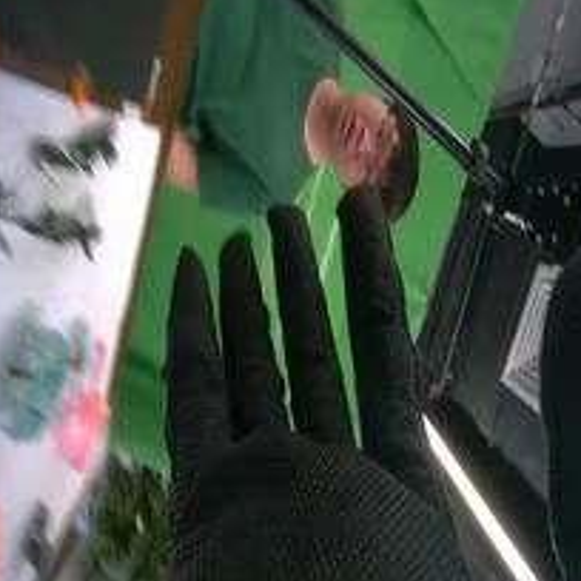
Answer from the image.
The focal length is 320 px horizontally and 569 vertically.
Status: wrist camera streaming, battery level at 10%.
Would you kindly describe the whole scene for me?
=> A black, textured hand with four long fingers reaches into a view that appears turned on its side. Behind it, a person in a green shirt is in front of a green backdrop, with black equipment to the right. On the left is a white surface with blurry teal and pink flower-like items and some dark green shapes.
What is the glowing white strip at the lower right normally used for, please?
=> Providing light
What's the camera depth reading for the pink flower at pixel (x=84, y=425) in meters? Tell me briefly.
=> 0.33 m from the camera.
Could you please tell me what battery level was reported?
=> The reported battery level is 10%.
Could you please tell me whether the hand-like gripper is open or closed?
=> Open, with fingers extended
